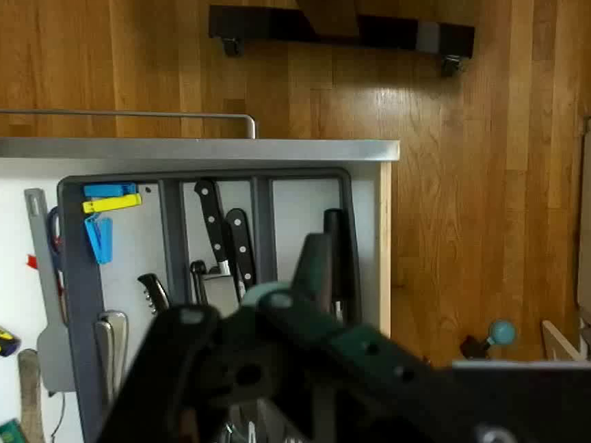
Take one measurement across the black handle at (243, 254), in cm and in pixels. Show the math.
Actual span ≈ 9.8 cm
Endpoints: (234, 208), (250, 287)
Apparent span = √((250 - 234)² + (287 - 208)²) = 81 px
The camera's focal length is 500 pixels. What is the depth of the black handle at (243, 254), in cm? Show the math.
Distance = focal length · actual span / apparent span = 500 · 9.8 / 81 = 60.5 cm
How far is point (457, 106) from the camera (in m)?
1.311
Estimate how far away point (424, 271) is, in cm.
136.8
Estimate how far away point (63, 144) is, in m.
0.453
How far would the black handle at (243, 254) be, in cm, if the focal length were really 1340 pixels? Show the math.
Distance = focal length · actual span / apparent span = 1340 · 9.8 / 81 = 162.1 cm
